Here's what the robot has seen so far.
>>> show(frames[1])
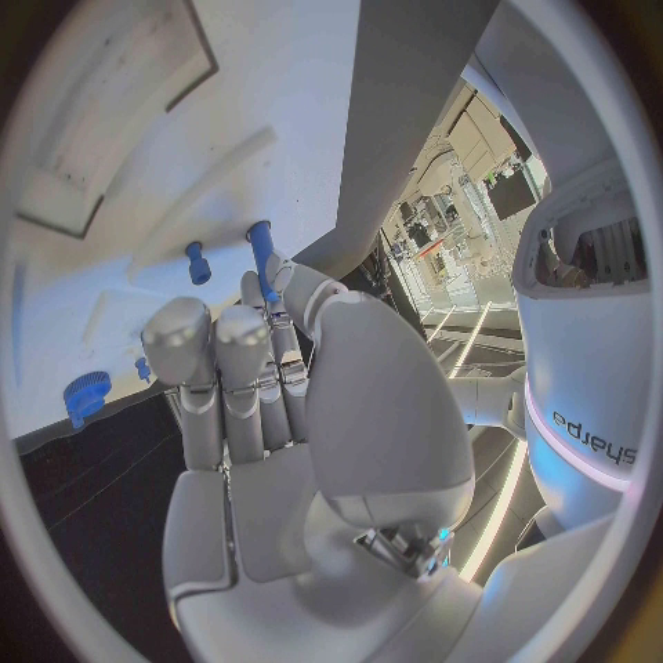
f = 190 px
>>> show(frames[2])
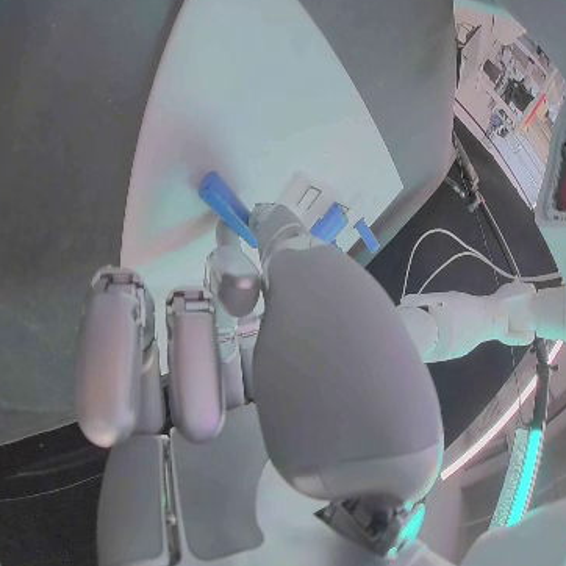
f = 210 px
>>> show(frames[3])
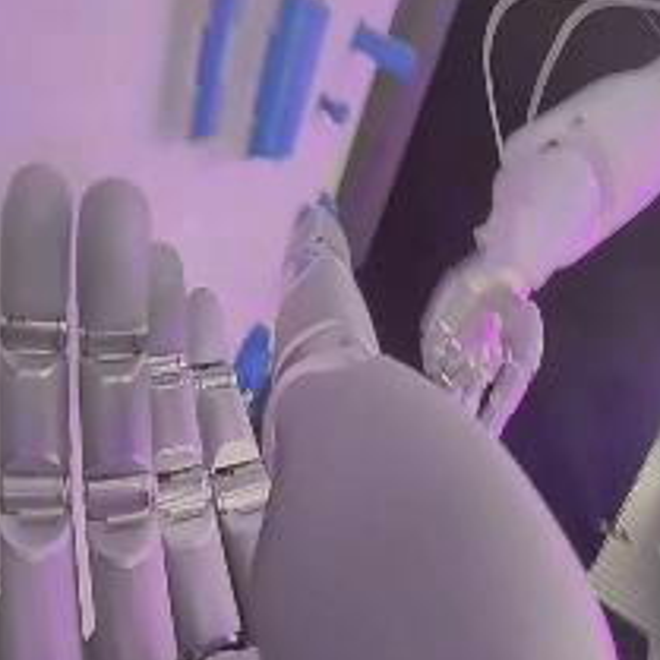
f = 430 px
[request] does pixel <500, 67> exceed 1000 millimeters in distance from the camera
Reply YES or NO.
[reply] NO.
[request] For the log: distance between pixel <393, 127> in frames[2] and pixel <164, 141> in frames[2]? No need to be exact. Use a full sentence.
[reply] From pixel <393, 127> in frames[2] to pixel <164, 141> in frames[2] it is 209 millimeters.
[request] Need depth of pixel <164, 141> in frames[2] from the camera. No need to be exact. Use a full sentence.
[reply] Pixel <164, 141> in frames[2] lies at roughly 79 millimeters from the camera.
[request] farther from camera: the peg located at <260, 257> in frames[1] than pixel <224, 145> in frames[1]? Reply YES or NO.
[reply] YES.
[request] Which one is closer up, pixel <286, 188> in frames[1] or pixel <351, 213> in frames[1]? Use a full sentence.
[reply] Out of pixel <286, 188> in frames[1] and pixel <351, 213> in frames[1], closest to the camera is pixel <286, 188> in frames[1].
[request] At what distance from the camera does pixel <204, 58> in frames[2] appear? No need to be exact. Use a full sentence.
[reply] Pixel <204, 58> in frames[2] appears at a camera distance of 63 millimeters.
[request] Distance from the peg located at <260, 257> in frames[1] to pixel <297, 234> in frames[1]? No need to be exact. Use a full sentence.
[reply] Pixel <297, 234> in frames[1] and the peg located at <260, 257> in frames[1] sit about 77 millimeters from each other.
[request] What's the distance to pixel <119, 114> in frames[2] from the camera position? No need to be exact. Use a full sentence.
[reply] As far as I can tell, pixel <119, 114> in frames[2] is 59 millimeters from the camera.
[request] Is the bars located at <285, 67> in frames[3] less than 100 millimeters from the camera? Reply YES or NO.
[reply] NO.
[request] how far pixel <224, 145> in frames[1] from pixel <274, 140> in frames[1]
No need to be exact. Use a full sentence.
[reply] The real-world distance between pixel <224, 145> in frames[1] and pixel <274, 140> in frames[1] is approximately 28 millimeters.
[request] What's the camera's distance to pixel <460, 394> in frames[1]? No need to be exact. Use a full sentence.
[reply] From where the picture was taken, pixel <460, 394> in frames[1] is about 357 millimeters away.
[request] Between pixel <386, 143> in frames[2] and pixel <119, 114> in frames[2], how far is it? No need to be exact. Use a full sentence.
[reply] The actual distance between pixel <119, 114> in frames[2] and pixel <386, 143> in frames[2] is close to 232 millimeters.
